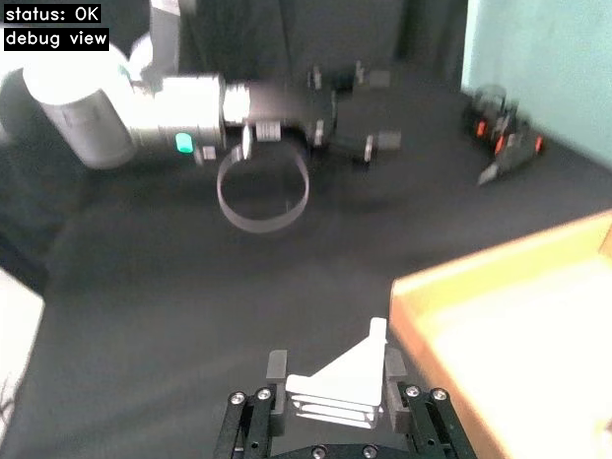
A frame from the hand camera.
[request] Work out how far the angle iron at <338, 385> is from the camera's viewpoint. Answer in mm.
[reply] The angle iron at <338, 385> sits about 143 millimeters away.
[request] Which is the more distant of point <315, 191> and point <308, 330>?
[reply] Point <315, 191> is deeper.
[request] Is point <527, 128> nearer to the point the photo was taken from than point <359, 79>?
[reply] No
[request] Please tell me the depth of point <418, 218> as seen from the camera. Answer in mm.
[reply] Its depth is about 385 millimeters.
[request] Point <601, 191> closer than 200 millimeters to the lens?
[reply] No
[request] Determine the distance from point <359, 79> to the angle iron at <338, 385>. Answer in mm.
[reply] Around 291 millimeters.
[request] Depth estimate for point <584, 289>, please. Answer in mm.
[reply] Estimated at 301 millimeters.
